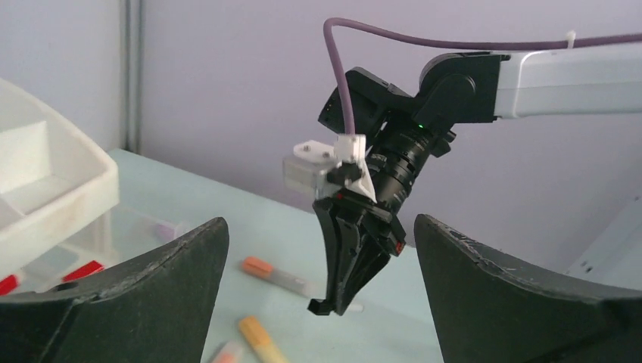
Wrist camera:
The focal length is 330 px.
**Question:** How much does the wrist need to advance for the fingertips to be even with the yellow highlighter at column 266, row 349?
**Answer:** approx. 10 millimetres

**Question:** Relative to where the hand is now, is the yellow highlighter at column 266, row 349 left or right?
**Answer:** left

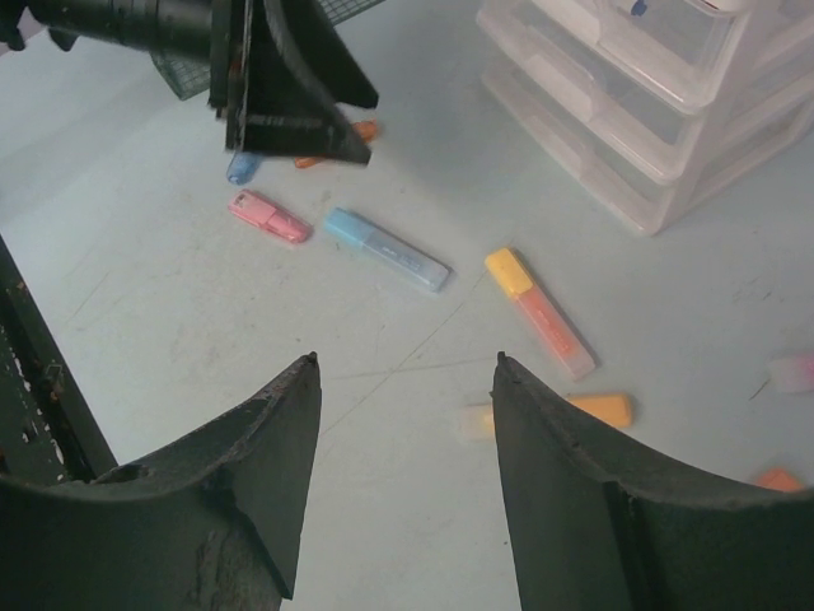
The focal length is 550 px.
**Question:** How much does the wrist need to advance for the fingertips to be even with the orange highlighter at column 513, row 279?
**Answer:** approx. 196 millimetres

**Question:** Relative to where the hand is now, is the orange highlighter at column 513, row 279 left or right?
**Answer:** right

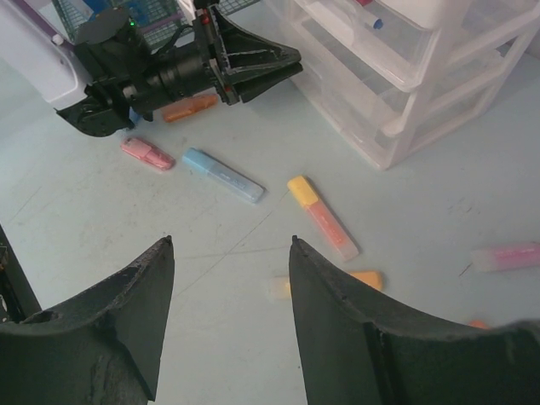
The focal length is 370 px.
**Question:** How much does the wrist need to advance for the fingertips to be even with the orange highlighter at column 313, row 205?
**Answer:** approx. 185 millimetres

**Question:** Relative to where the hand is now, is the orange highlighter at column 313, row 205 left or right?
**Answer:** right

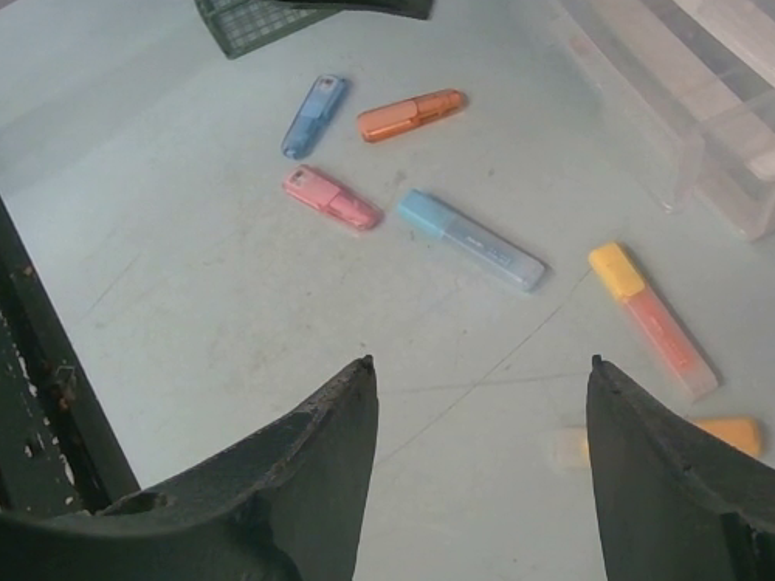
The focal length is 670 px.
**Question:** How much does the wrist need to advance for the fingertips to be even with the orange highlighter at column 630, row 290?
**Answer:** approx. 189 millimetres

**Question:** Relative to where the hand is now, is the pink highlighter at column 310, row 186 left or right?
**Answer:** left

